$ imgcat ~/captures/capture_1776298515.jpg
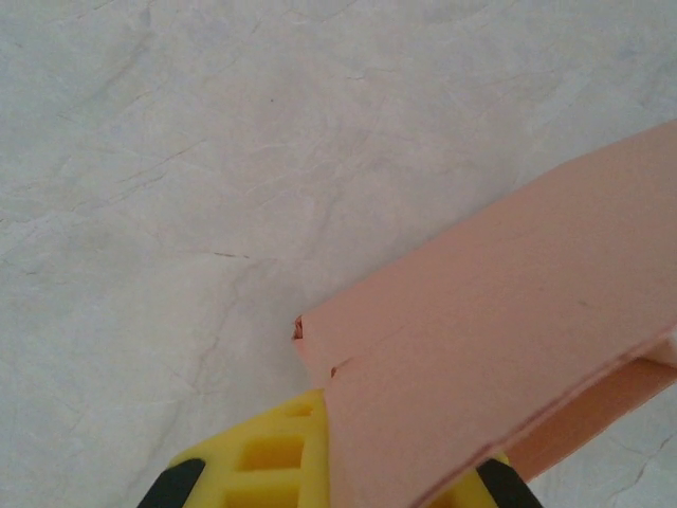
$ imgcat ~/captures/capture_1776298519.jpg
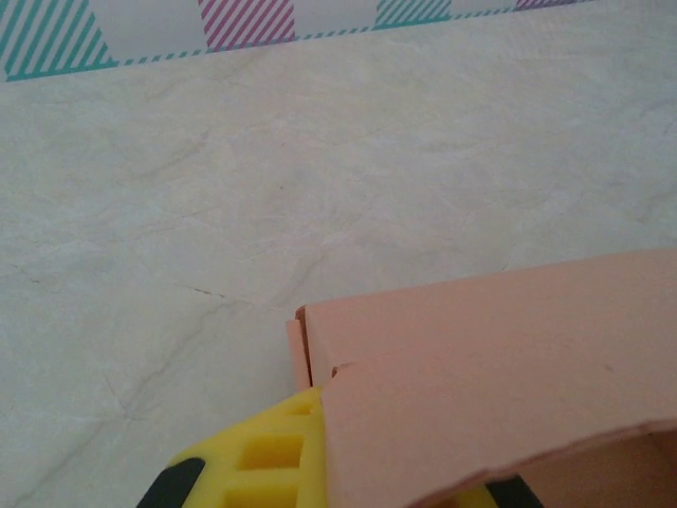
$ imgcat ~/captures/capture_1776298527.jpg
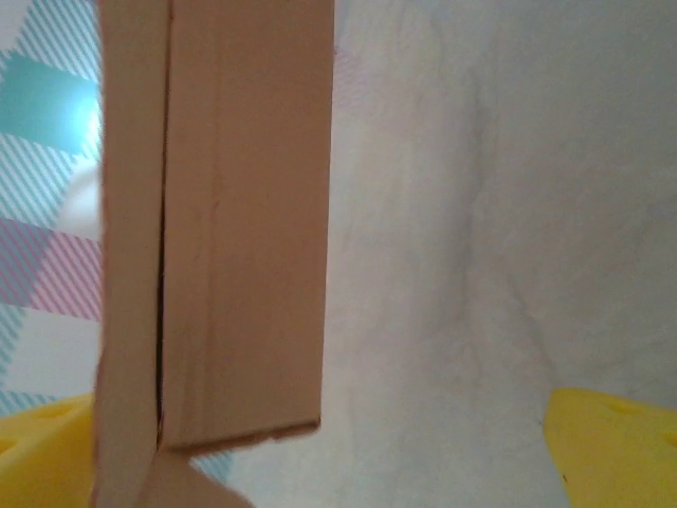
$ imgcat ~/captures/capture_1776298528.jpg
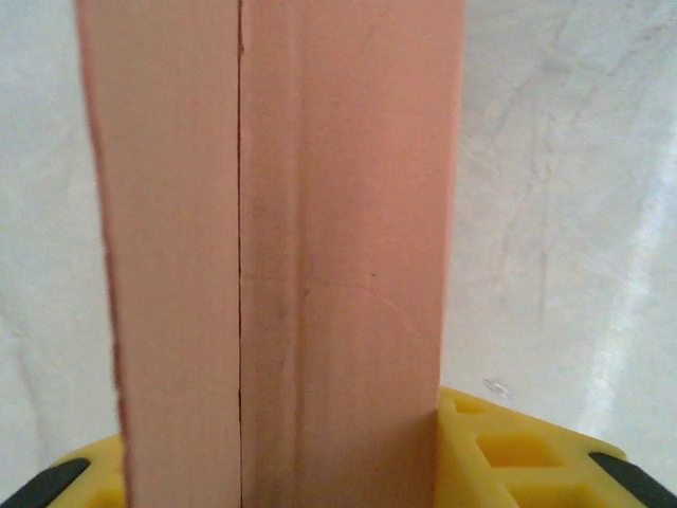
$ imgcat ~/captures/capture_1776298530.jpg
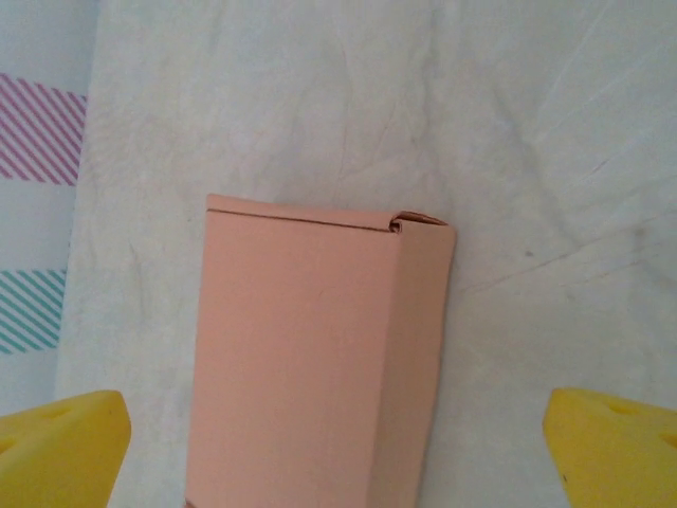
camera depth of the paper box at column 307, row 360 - 14.9 cm
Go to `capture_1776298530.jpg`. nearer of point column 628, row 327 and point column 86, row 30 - point column 628, row 327
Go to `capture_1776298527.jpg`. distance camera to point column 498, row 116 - 21.0 cm
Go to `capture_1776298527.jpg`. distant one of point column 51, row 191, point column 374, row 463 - point column 51, row 191
